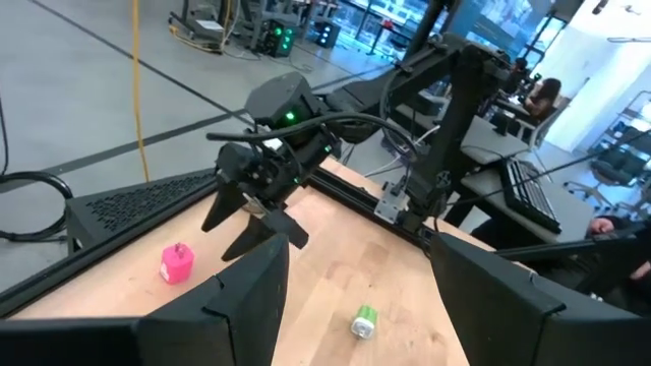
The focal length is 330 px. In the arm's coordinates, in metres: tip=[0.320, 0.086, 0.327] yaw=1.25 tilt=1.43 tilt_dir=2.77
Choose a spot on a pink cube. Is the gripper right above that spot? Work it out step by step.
Pink cube: at (175, 261)
Going straight down, the gripper lands: below the image
Error right in the image ≈ -0.112 m
Error up in the image ≈ 0.237 m
Image right, in the arm's axes = (cos(yaw), sin(yaw)) = (cos(1.25), sin(1.25)) = (0.315, 0.949)
Image up, in the arm's axes = (-sin(yaw), cos(yaw)) = (-0.949, 0.315)
Move = error right * image right + error up * image up = -0.112 * (0.315, 0.949) + 0.237 * (-0.949, 0.315) = (-0.260, -0.032) m
New position = tip + move = (0.320, 0.086) + (-0.260, -0.032) = (0.060, 0.054) m
Length of the move = sqrt((-0.260)^2 + (-0.032)^2) = 0.262 m
Lined up (within 0.02 m)? 0.262 >= 0.02, so no
